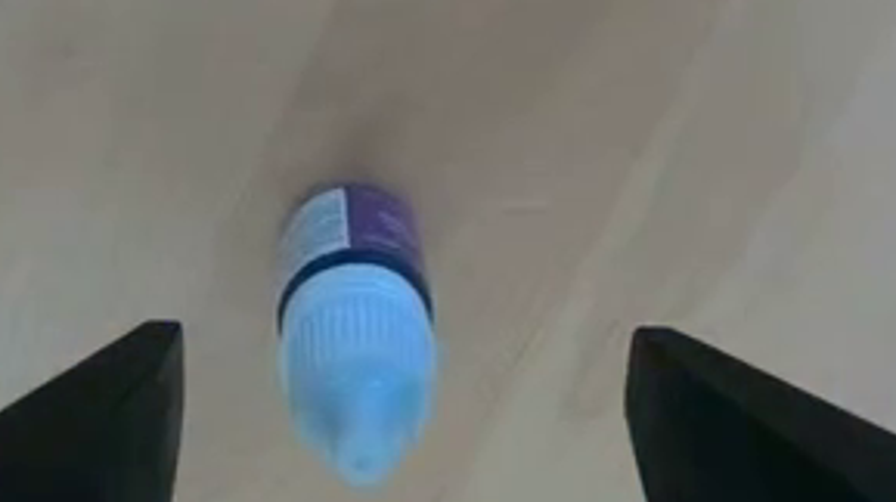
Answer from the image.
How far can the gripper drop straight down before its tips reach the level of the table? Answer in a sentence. To bring its tips level with the table, the hand must descend 0.034 meters.
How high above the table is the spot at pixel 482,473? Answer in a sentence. Relative to the table, the height of the spot at pixel 482,473 is 0.000 meters.
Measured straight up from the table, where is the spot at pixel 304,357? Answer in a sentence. Measured up from the table, the spot at pixel 304,357 is at 0.032 meters.
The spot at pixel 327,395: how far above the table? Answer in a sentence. Measured up from the table, the spot at pixel 327,395 is at 0.036 meters.
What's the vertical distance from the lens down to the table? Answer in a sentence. The lens's height over the table is 0.129 meters.
